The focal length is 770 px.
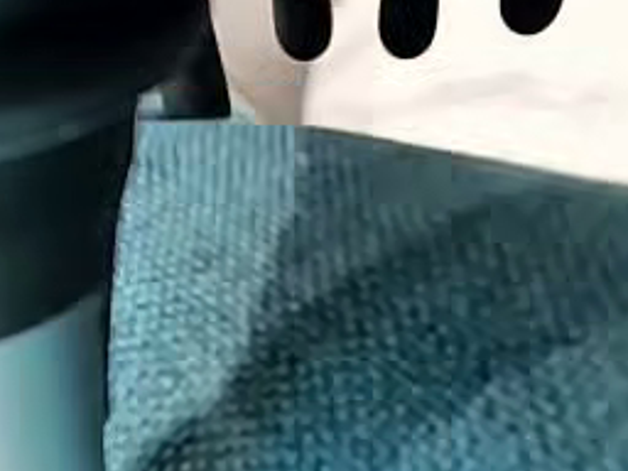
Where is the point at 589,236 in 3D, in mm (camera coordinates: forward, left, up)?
(109, -38, 0)

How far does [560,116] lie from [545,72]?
4.7 centimetres

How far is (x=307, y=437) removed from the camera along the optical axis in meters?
0.102

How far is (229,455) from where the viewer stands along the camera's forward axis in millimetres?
103

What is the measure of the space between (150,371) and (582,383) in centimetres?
5.9

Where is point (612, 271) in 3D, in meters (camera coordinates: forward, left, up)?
(0.105, -0.039, -0.005)

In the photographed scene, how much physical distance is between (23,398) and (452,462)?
53 mm

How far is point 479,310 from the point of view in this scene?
106mm

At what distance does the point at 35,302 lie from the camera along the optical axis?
0.061 meters

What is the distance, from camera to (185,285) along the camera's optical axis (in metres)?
0.122

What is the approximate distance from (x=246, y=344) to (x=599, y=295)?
0.048 meters

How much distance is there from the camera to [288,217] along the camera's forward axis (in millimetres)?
125

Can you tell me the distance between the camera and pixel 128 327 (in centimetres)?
12.1

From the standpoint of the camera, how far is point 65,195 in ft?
0.191

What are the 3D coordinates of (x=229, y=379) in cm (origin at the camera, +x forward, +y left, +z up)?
(11.0, 1.2, -2.0)

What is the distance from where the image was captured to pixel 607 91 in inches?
21.09

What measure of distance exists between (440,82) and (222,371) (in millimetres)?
560

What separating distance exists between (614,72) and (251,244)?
1.580ft
